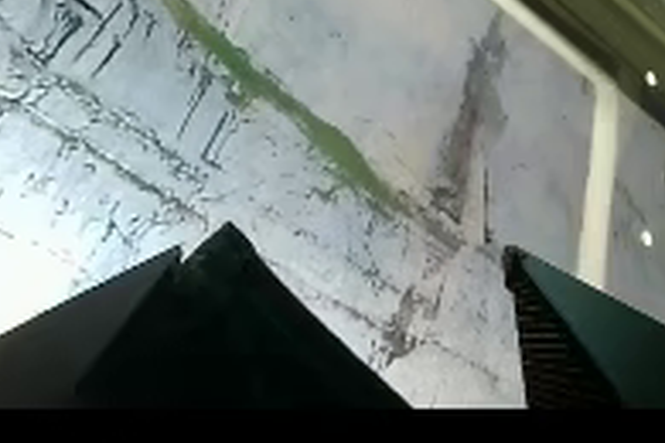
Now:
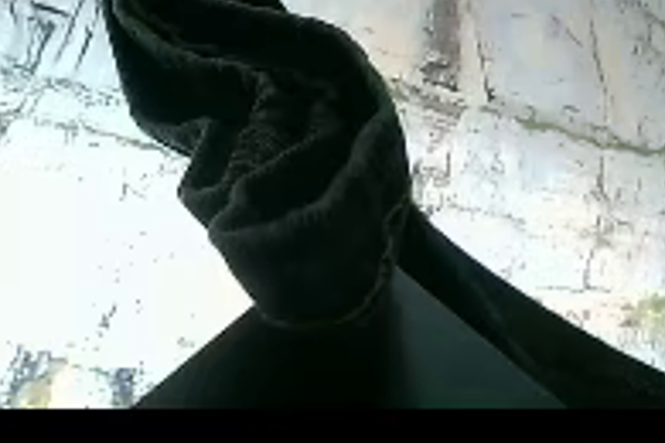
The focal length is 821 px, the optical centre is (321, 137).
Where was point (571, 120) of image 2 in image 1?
hidden
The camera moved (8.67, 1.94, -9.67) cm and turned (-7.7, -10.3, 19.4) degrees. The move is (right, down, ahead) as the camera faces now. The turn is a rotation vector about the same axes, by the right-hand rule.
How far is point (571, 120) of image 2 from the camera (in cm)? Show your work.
In image 1: hidden, so can't triangulate
Estimated depth ≈ 52.3 cm
